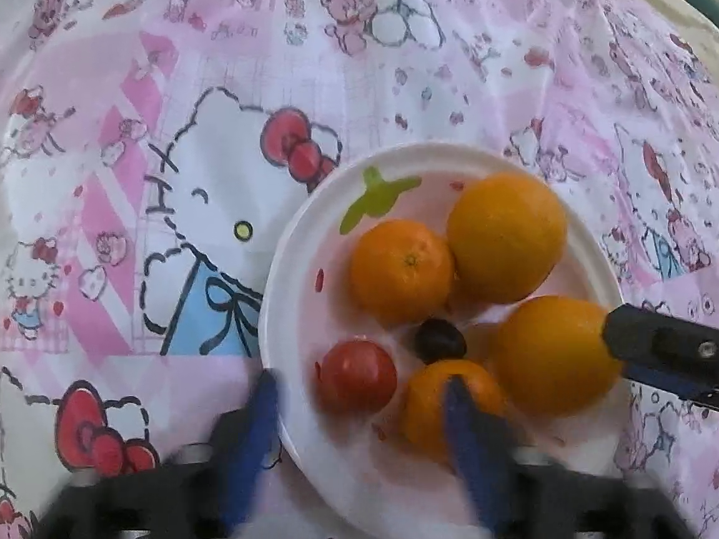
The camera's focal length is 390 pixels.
**Between the large orange seen at (553,363) and the small dark fruit seen at (436,341), what's closest to the camera?
a. the small dark fruit
b. the large orange**
b.

**Checking: how far is the red tomato from my camera right now?
a. 6 centimeters
b. 13 centimeters**
b.

**Determine whether the red tomato is wider than 6 centimeters.
a. No
b. Yes**
a.

